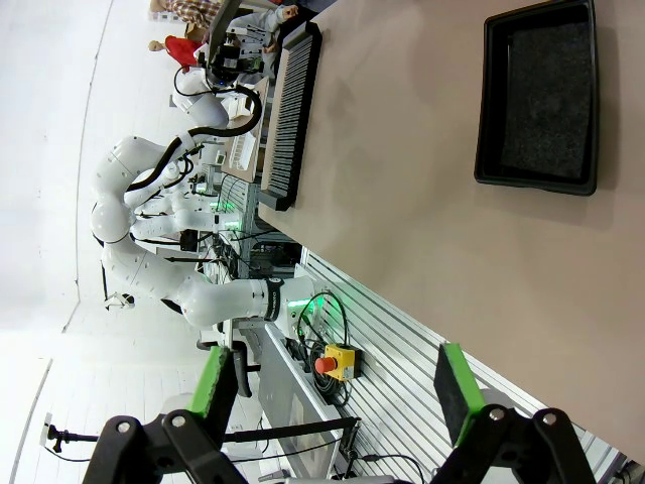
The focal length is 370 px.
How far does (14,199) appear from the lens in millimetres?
3668

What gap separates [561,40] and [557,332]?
10.91 inches

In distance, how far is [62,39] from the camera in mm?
3236

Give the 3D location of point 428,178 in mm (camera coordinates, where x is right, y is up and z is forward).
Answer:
(136, 91, 453)

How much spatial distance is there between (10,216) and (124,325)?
2347 millimetres

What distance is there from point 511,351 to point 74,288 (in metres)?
5.880

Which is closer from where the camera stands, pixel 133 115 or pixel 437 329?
pixel 437 329

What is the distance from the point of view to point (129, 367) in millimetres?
3667

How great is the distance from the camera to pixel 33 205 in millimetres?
3867

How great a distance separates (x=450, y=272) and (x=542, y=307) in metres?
0.132

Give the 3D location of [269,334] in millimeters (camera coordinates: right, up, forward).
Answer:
(-197, -307, 1269)

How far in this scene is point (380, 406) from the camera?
759 mm

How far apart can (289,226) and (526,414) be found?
26.72 inches

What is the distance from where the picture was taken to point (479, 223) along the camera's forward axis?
1.222 ft

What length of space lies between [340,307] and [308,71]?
1.985 ft

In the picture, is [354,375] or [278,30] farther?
[278,30]

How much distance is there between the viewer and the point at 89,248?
14.887ft

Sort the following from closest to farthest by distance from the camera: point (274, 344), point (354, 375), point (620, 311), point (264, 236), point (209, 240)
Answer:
point (620, 311) < point (354, 375) < point (274, 344) < point (264, 236) < point (209, 240)

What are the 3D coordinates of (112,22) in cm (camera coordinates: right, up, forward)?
(-275.6, 294.0, 347.4)

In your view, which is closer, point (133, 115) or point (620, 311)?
point (620, 311)

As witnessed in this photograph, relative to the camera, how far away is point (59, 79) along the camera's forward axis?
345.0cm

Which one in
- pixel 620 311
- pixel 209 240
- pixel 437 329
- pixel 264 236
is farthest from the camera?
pixel 209 240

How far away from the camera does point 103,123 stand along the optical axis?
4.009m
